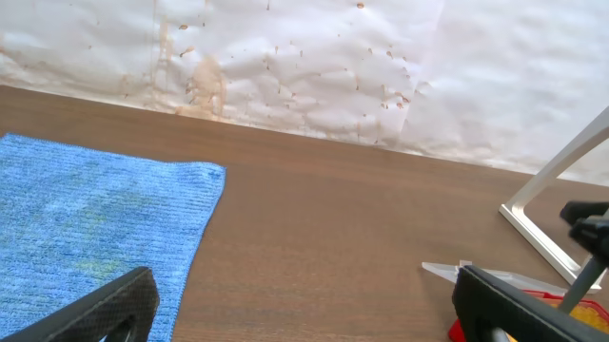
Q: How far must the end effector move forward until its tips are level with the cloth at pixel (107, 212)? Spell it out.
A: nineteen centimetres
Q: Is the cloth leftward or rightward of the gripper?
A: left
